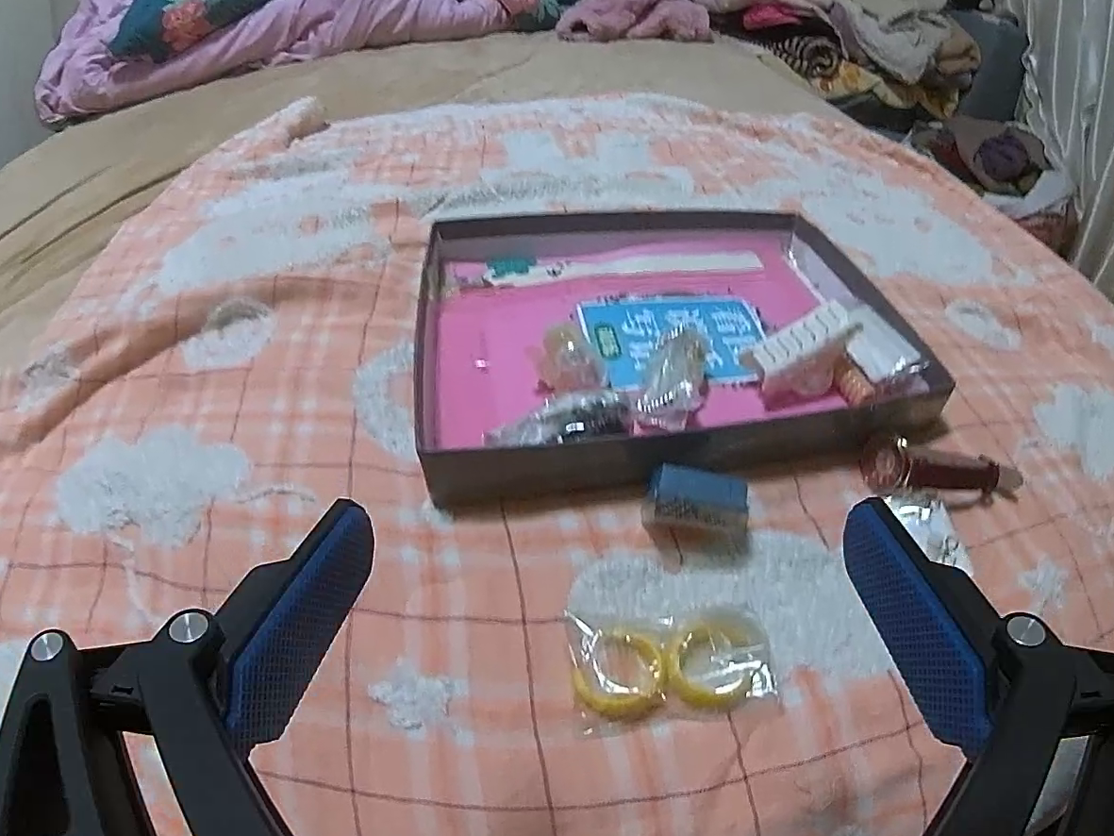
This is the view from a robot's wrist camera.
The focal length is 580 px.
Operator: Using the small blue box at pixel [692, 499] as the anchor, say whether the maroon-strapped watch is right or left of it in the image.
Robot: right
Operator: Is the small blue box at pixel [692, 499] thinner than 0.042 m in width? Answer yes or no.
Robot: yes
